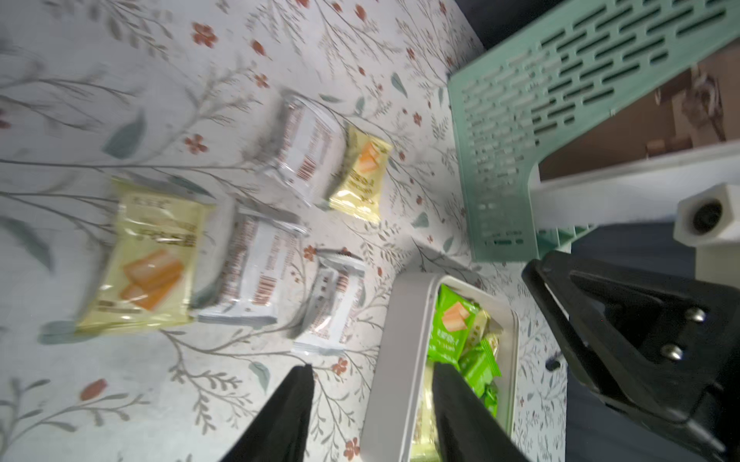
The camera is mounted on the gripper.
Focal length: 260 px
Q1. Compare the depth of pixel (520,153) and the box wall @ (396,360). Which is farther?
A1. Pixel (520,153).

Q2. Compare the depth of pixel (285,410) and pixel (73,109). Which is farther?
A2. Pixel (73,109).

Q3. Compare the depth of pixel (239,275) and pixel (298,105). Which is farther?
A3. Pixel (298,105).

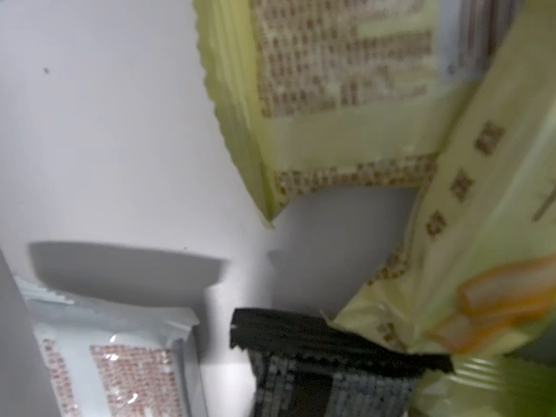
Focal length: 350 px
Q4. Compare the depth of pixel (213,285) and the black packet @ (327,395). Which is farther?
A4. Pixel (213,285).

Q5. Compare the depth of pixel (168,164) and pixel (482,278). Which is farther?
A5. Pixel (168,164).

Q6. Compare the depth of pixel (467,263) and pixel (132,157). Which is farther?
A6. Pixel (132,157).

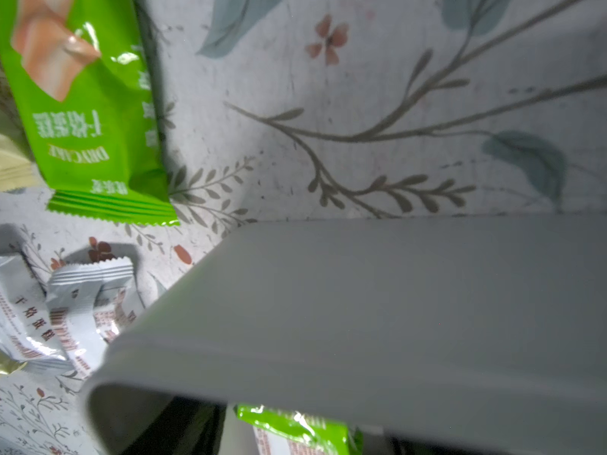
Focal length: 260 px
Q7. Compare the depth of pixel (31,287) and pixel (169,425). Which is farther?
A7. Pixel (31,287).

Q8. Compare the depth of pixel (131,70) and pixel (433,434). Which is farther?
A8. Pixel (131,70).

